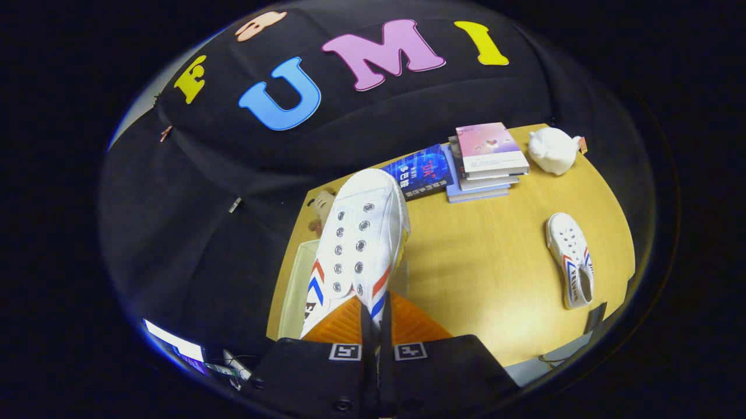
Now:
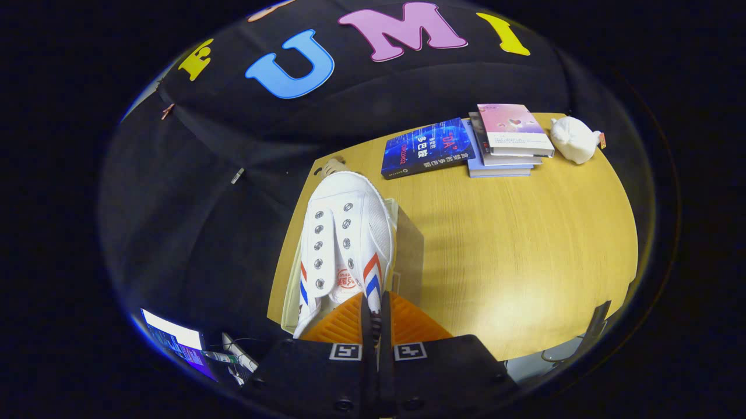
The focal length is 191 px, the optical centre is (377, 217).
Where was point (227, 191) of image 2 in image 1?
[225, 219]
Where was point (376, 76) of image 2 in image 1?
[360, 106]
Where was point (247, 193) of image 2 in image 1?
[245, 222]
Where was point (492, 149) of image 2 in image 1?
[467, 174]
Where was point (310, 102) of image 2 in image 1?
[300, 134]
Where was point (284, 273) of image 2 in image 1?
[280, 296]
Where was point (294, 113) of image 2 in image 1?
[286, 145]
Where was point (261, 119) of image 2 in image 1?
[256, 150]
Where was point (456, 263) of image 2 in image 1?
[437, 286]
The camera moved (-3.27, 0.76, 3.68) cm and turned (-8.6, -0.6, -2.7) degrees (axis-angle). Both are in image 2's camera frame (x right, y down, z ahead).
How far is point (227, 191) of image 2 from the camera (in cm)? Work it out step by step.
Match in image 1: (225, 219)
Lens distortion: too large to triangulate
Estimated depth: about 80.1 cm
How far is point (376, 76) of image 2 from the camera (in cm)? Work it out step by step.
Match in image 1: (360, 106)
Lens distortion: too large to triangulate
Estimated depth: about 49.1 cm
